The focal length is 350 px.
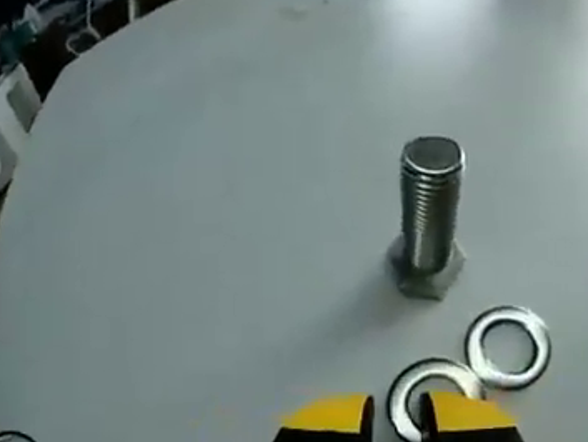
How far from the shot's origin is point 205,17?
1.710 ft

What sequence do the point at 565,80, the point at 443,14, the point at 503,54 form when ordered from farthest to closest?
1. the point at 443,14
2. the point at 503,54
3. the point at 565,80

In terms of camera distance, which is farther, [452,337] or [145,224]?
[145,224]

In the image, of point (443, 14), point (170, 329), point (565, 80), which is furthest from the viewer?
point (443, 14)

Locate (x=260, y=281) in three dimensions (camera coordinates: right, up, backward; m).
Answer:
(-0.016, -0.028, -0.167)

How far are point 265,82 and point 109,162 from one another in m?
0.158

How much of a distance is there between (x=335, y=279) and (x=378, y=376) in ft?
0.158

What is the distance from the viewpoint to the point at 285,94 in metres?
0.267

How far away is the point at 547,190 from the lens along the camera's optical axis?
5.94 inches

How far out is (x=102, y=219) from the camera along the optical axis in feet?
0.785

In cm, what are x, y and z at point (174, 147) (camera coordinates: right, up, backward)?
(-9.7, 5.7, -26.5)

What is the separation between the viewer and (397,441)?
10.7 cm

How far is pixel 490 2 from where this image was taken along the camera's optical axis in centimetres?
33.6

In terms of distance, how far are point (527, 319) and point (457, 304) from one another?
0.102ft

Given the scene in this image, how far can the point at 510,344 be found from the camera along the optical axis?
0.373 feet

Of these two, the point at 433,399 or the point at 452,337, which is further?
the point at 452,337

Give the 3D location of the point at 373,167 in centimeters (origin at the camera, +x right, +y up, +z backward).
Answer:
(4.4, 3.0, -19.2)

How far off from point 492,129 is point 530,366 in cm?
14.7

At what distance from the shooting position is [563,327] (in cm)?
10.9

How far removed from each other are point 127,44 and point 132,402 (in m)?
0.674

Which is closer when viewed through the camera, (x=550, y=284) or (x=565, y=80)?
(x=550, y=284)

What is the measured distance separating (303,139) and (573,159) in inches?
6.71

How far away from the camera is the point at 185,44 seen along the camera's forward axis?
0.443m
